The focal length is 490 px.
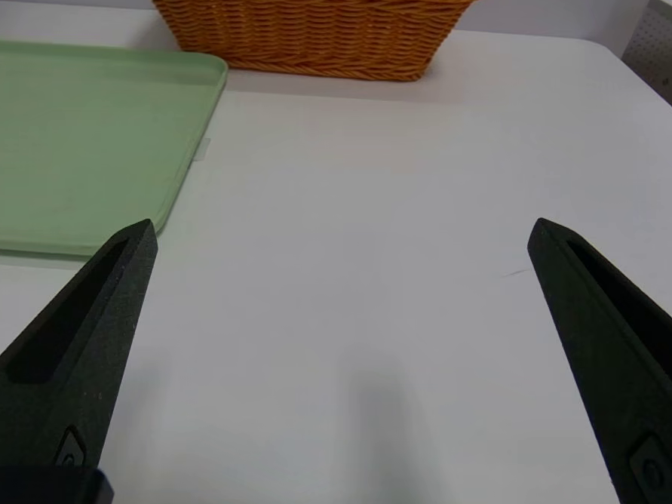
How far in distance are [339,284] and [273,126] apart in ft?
0.56

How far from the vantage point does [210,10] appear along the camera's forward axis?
400mm

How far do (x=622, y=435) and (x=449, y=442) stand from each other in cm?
12.4

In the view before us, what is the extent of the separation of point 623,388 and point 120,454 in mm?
170

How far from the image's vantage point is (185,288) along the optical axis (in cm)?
24.5

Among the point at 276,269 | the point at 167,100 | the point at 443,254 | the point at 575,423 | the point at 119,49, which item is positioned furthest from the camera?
the point at 119,49

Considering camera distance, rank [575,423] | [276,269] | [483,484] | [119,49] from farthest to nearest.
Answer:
[119,49] > [276,269] > [575,423] > [483,484]

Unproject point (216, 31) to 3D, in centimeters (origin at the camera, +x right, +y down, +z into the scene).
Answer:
(-10.5, -19.3, 42.1)

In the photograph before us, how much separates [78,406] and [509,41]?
1.975ft

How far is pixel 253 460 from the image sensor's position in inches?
7.24

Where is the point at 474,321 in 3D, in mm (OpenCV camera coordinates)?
(68, 34, 248)

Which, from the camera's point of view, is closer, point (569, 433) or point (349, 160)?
point (569, 433)

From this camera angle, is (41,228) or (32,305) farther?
(41,228)

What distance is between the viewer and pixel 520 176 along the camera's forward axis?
35.3 centimetres

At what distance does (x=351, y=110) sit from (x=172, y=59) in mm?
175

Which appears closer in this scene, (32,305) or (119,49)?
(32,305)

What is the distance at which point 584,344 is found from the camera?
96 millimetres

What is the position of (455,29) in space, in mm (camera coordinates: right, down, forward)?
(137, -256, 576)

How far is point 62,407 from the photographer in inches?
2.61

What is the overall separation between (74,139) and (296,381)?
25.0 cm

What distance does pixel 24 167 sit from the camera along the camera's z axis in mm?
307

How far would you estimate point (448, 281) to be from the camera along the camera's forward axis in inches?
10.54

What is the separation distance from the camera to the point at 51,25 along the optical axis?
1.653 feet
